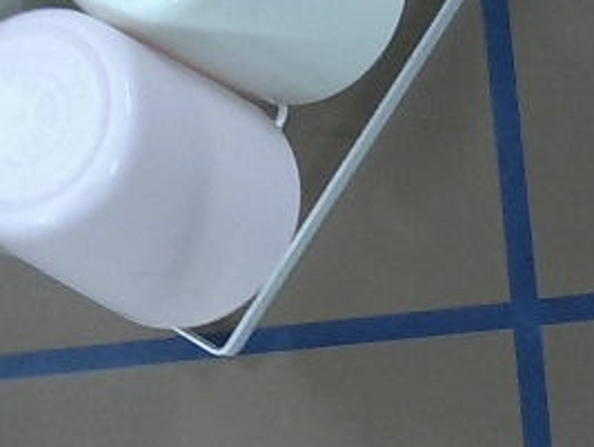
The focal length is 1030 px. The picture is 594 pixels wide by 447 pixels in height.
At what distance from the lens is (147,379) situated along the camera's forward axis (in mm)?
396

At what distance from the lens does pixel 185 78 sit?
10.28 inches

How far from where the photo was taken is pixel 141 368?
1.302ft

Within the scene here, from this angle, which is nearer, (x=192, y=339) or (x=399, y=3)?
(x=399, y=3)

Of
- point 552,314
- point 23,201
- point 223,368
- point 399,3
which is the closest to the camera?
point 23,201

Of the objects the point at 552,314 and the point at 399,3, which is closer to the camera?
the point at 399,3

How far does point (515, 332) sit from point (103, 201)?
7.15 inches

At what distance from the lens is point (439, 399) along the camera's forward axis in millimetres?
368

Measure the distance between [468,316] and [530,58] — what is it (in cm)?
9.8

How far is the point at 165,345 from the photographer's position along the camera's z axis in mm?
395

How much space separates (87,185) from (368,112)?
175 mm

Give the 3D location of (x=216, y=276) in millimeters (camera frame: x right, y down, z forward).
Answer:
(-22, 15, 283)

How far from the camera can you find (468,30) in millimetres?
388

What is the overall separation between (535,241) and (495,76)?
63 millimetres

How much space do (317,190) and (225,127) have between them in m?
0.12

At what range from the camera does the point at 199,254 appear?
0.27 metres

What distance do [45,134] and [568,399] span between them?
20.9 centimetres

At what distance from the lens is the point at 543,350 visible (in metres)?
0.36

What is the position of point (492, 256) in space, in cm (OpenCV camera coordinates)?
(7.1, 1.2, 37.2)

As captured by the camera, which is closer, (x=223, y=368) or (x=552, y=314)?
(x=552, y=314)

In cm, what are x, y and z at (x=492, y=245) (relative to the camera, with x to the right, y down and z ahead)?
(7.1, 0.8, 37.3)

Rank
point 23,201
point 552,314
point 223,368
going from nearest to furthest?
point 23,201 → point 552,314 → point 223,368

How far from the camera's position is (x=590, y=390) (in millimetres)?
356
